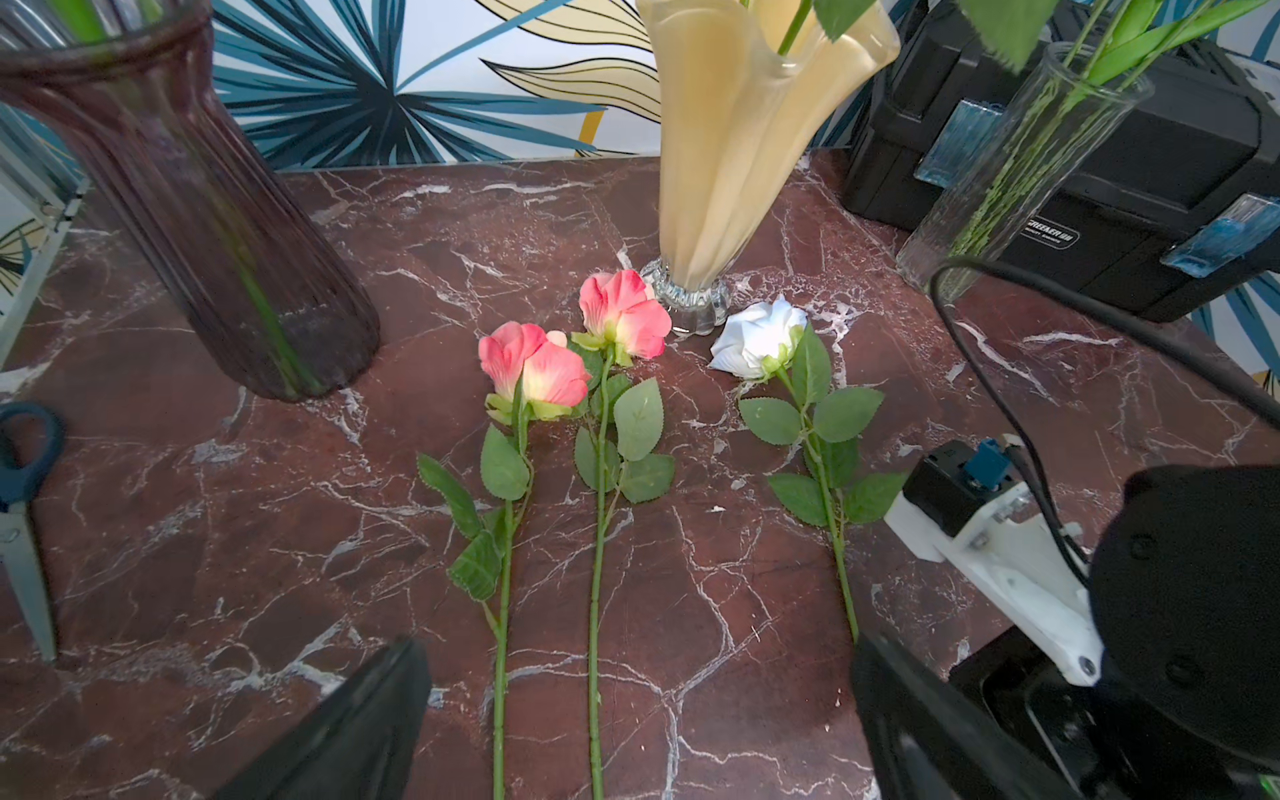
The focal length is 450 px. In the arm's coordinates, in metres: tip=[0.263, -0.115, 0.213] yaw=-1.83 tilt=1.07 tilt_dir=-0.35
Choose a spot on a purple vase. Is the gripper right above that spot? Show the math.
Purple vase: pixel (109, 65)
Where the gripper would land: (580, 694)
Gap right in the picture ≈ -0.199 m
Gap up in the picture ≈ 0.176 m
Picture right, in the arm's axes = (cos(yaw), sin(yaw)) = (cos(-1.83), sin(-1.83)) = (-0.256, -0.967)
Picture up, in the arm's axes = (-sin(yaw), cos(yaw)) = (0.967, -0.256)
Move = gap right × picture right + gap up × picture up = -0.199 × (-0.256, -0.967) + 0.176 × (0.967, -0.256) = (0.221, 0.147) m
New position = tip + move = (0.263, -0.115) + (0.221, 0.147) = (0.484, 0.032) m
Length of the move = √(0.221² + 0.147²) = 0.265 m
Lined up (within 0.02 m)? 0.265 ≥ 0.02, so no
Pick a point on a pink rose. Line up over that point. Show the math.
Pink rose: pixel (629, 321)
Where the gripper would land: (580, 694)
Gap right in the picture ≈ 0.018 m
Gap up in the picture ≈ 0.236 m
Picture right, in the arm's axes = (cos(yaw), sin(yaw)) = (cos(-1.83), sin(-1.83)) = (-0.256, -0.967)
Picture up, in the arm's axes = (-sin(yaw), cos(yaw)) = (0.967, -0.256)
Move = gap right × picture right + gap up × picture up = 0.018 × (-0.256, -0.967) + 0.236 × (0.967, -0.256) = (0.224, -0.078) m
New position = tip + move = (0.263, -0.115) + (0.224, -0.078) = (0.487, -0.193) m
Length of the move = √(0.224² + (-0.078)²) = 0.237 m
Lined up before the move (within 0.02 m)? 0.237 ≥ 0.02, so no
